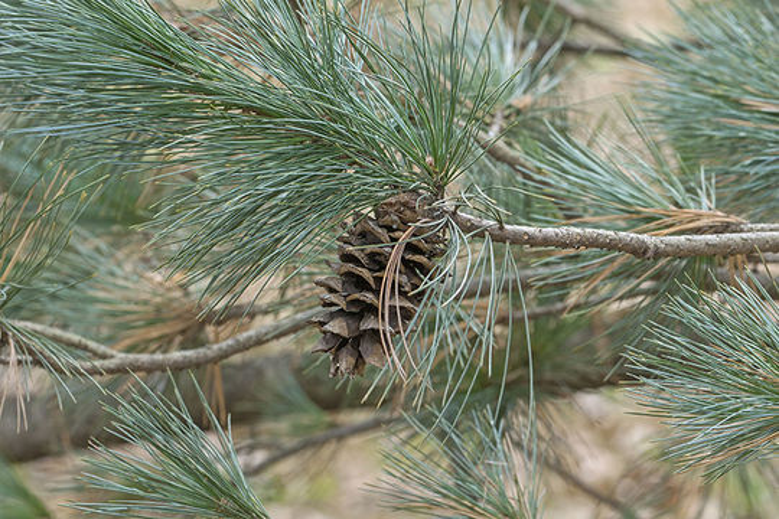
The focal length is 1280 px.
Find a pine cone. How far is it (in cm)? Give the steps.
Position in the image: (367, 284)
Opposite edges: (333, 375), (416, 193)
Apparent size = √((416 - 333)² + (375 - 193)²) = 200 px
Real size ≈ 9.5 cm
Depth = focal length · real size / apparent size = 1280 · 9.5 / 200 = 60.8 cm
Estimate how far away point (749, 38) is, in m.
0.866
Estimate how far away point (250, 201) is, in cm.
60.0
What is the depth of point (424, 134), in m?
0.606
